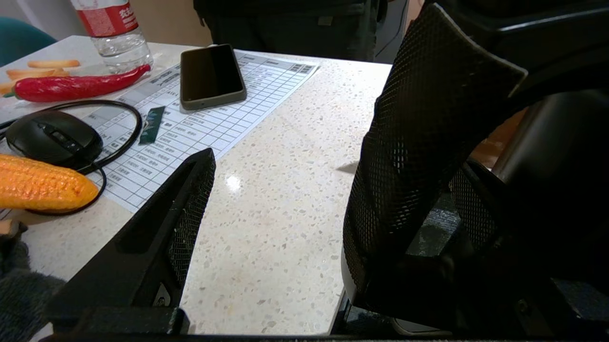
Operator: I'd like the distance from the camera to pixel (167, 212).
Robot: The z-distance from the camera to pixel (167, 212) is 70 millimeters.
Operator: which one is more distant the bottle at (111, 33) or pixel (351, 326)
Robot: Of the bottle at (111, 33) and pixel (351, 326), the more distant from the viewpoint is the bottle at (111, 33).
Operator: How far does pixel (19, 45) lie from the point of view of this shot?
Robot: From the lens, pixel (19, 45) is about 817 millimeters away.
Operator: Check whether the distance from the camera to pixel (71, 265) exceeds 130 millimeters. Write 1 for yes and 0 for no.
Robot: 1
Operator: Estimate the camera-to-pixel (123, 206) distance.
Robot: Pixel (123, 206) sits 266 millimeters from the camera.
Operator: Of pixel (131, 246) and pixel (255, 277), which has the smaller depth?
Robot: Measured from the camera, the closer of pixel (131, 246) and pixel (255, 277) is pixel (131, 246).
